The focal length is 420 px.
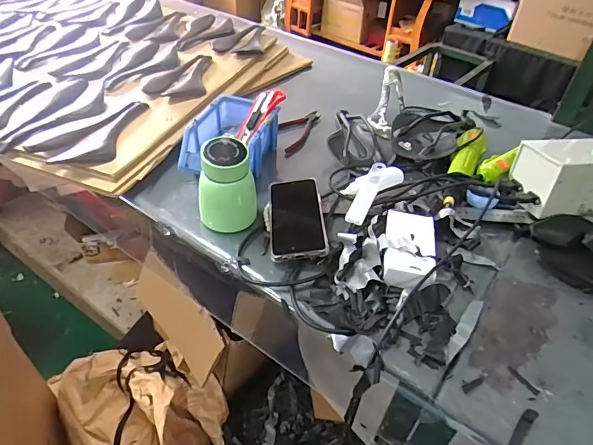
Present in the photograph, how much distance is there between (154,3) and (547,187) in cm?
120.6

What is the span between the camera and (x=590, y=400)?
0.46 metres

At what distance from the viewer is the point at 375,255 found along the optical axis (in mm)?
584

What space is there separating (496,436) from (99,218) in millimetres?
1260

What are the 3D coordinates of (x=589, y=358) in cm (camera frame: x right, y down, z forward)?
(34.5, 16.0, 49.7)

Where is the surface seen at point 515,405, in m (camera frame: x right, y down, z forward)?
(0.235, 0.196, 0.453)

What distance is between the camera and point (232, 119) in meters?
0.82

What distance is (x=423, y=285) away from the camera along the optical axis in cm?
53.1

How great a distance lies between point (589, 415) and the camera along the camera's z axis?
0.46 metres

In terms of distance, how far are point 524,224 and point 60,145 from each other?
0.74m

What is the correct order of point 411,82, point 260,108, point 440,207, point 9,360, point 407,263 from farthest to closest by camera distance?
point 411,82 > point 9,360 > point 260,108 > point 440,207 > point 407,263

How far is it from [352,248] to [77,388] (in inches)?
34.79

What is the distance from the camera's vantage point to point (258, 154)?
0.70 m

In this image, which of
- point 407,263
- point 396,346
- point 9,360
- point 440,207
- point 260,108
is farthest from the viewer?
point 9,360

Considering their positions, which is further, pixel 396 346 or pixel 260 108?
pixel 260 108

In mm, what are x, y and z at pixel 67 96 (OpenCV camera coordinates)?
(-438, -242, 808)

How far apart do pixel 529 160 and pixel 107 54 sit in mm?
925

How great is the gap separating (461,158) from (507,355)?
36.4 cm

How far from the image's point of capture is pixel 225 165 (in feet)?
1.81

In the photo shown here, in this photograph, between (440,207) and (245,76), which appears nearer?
(440,207)

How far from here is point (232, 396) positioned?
1050mm

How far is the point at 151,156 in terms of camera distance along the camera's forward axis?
0.71 meters

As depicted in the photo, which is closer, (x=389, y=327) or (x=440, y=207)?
(x=389, y=327)
